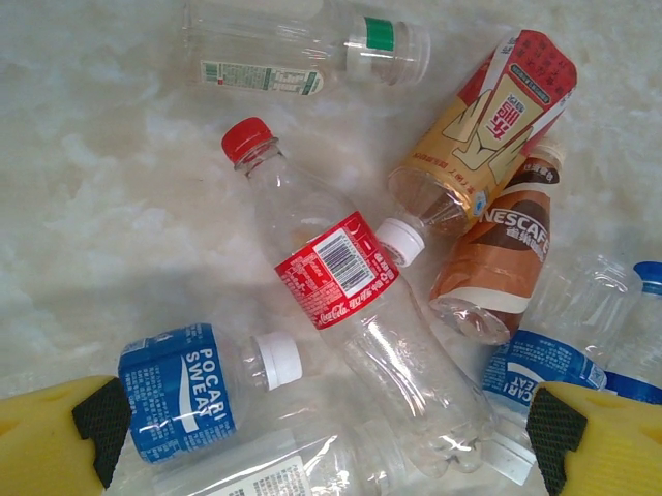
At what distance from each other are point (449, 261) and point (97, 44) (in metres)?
0.272

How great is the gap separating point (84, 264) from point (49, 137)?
82mm

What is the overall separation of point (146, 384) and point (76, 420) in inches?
4.86

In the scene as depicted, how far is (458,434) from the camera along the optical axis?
0.784ft

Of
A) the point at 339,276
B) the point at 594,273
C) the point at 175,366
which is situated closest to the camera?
the point at 175,366

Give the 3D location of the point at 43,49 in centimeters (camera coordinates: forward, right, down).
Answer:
(25.6, -17.8, -12.9)

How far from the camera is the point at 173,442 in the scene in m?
0.193

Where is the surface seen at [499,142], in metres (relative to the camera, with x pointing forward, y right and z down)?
(0.253, 0.109, -0.068)

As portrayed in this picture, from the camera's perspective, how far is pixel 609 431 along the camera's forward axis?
68 mm

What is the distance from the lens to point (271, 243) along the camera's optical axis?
9.47 inches

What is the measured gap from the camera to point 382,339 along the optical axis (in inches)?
9.07

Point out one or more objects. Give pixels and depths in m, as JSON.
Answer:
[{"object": "red-labelled bottle", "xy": [341, 269], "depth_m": 0.221}]

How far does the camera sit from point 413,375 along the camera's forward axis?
9.34 inches

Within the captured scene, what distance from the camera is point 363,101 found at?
305 millimetres

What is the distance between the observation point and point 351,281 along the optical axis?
0.726ft

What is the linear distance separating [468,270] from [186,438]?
0.603ft

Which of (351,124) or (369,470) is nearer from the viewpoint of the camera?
(369,470)

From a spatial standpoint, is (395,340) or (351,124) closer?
(395,340)
